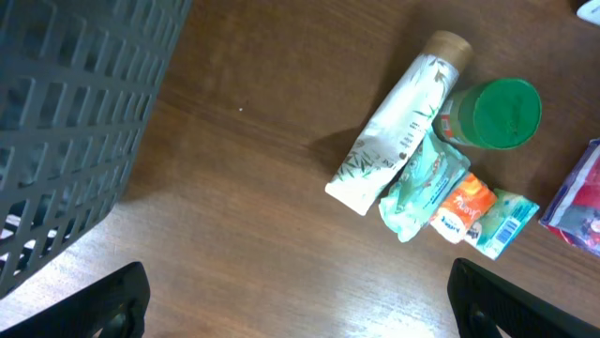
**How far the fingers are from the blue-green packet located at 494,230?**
The fingertips are 32.4cm from the blue-green packet located at 494,230.

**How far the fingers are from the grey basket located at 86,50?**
The fingertips are 17.7cm from the grey basket located at 86,50.

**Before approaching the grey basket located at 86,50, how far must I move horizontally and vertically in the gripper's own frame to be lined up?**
The alignment correction needed for the grey basket located at 86,50 in the tool frame is 12.2cm left and 5.8cm up.

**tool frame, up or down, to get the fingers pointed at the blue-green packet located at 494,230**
For pointing at the blue-green packet located at 494,230, the required vertical shift in the tool frame is down.

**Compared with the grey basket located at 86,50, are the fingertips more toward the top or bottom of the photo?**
The fingertips are nearer the bottom of the photo than the grey basket located at 86,50.

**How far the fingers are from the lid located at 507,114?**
The fingertips are 28.1cm from the lid located at 507,114.

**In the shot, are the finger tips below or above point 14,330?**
The finger tips appear above point 14,330 in the shot.

